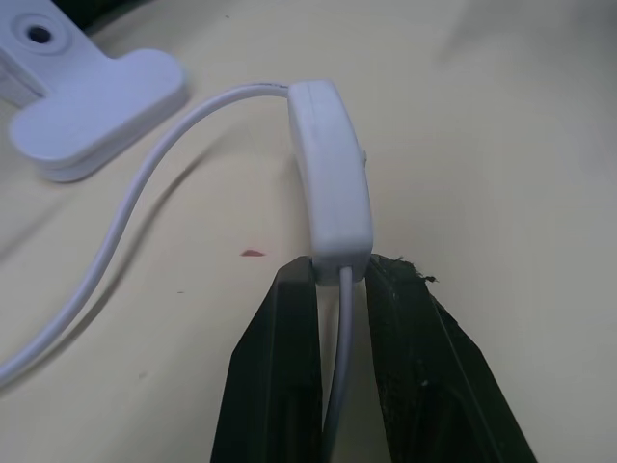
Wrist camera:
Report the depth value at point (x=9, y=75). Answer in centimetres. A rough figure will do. ~15cm
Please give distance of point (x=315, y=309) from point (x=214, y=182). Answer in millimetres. ~84mm
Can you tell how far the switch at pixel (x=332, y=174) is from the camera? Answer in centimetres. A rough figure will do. ~9cm
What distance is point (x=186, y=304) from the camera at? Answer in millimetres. ~116mm
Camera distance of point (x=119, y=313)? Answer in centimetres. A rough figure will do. ~11cm
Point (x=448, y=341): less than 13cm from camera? yes
